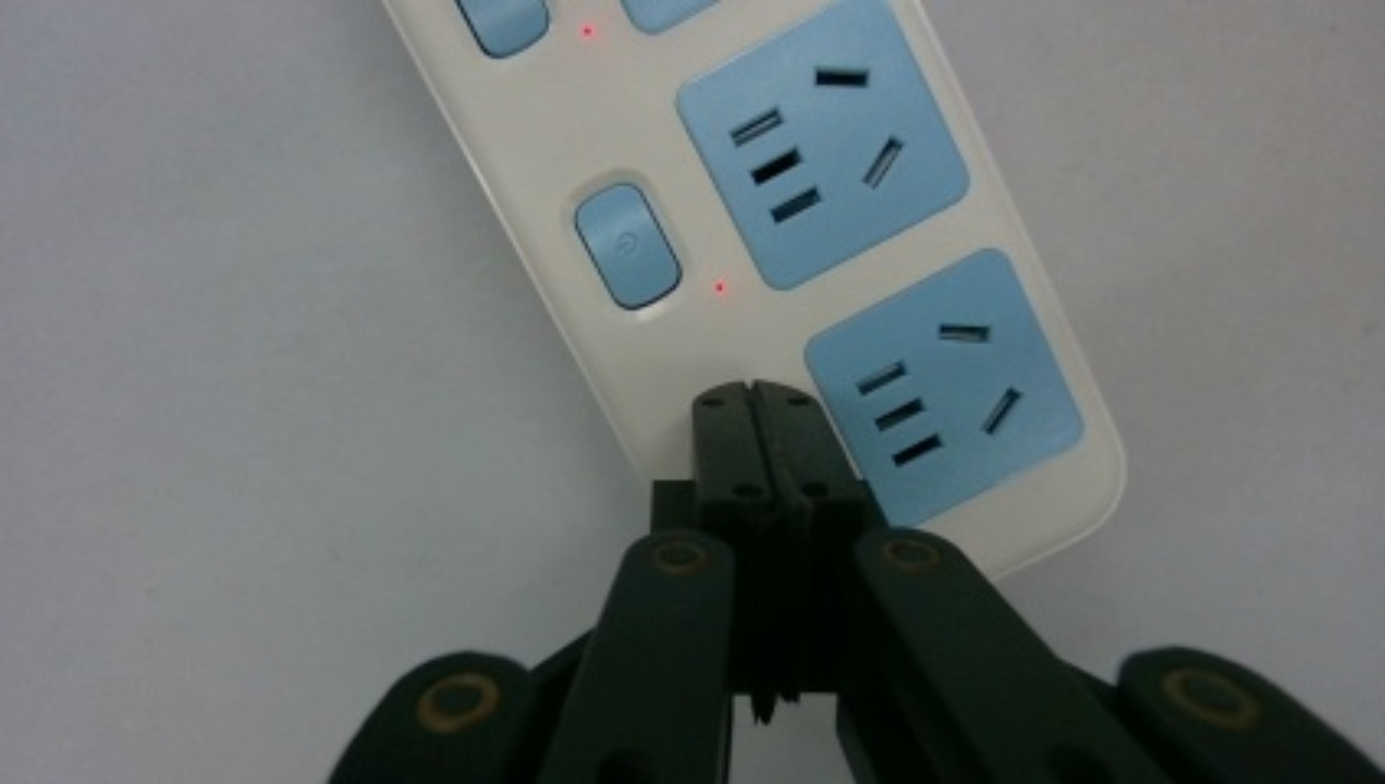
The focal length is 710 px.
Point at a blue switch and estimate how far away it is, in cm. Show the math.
Location: (619, 223)
Opposite edges: (602, 195), (654, 300)
Span in pixels = √((654 − 602)² + (300 − 195)²) = 117 px
True span ≈ 1.8 cm
Depth = focal length × true span / span in pixels = 710 × 1.8 / 117 = 10.9 cm
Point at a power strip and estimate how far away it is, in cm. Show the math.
Location: (730, 155)
Opposite edges: (575, 352), (979, 137)
Span in pixels = √((979 − 575)² + (352 − 137)²) = 458 px
True span ≈ 6.9 cm
Depth = focal length × true span / span in pixels = 710 × 6.9 / 458 = 10.7 cm
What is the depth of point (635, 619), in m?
0.062
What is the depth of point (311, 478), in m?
0.141
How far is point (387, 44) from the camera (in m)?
0.133
